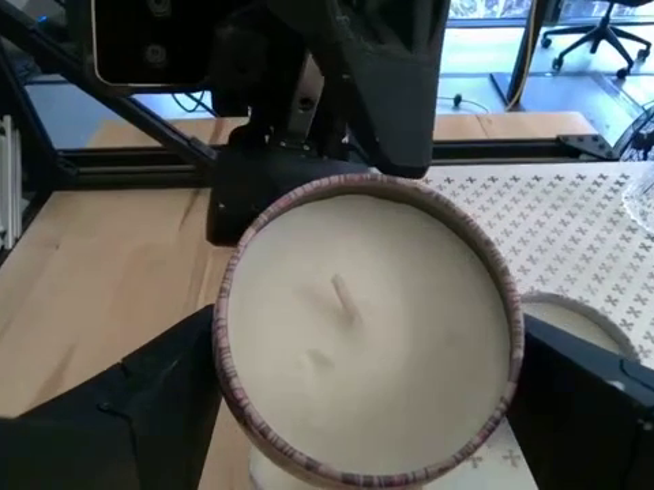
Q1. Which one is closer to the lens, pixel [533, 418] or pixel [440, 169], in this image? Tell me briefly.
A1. Pixel [533, 418], it seems.

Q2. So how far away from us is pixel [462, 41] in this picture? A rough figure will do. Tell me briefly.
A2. Roughly 316 centimeters from the viewpoint.

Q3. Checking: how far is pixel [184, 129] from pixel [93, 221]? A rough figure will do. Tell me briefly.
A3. About 22 centimeters.

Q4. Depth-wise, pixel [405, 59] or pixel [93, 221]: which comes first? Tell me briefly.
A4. Closer: pixel [405, 59]

